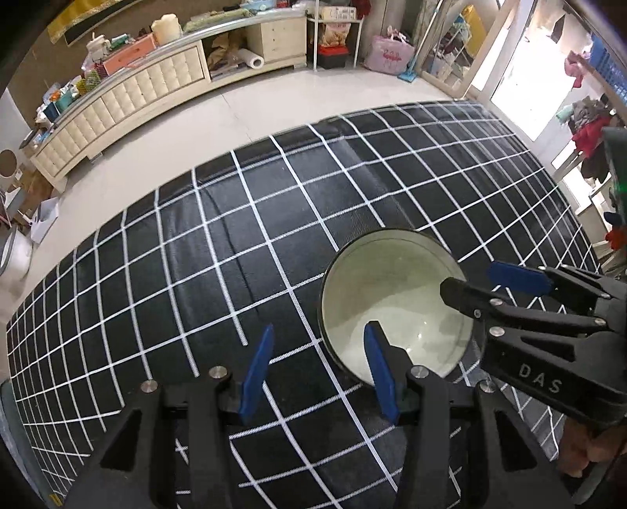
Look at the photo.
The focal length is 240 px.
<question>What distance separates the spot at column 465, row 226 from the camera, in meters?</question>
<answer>0.223 m</answer>
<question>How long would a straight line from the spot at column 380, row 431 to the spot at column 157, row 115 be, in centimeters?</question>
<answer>158.5 cm</answer>
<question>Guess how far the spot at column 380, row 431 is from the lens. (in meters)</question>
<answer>0.151 m</answer>
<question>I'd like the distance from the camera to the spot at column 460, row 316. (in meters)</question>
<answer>0.139 m</answer>
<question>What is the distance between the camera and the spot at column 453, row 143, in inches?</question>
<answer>10.9 in</answer>
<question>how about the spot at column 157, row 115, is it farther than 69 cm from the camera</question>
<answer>yep</answer>
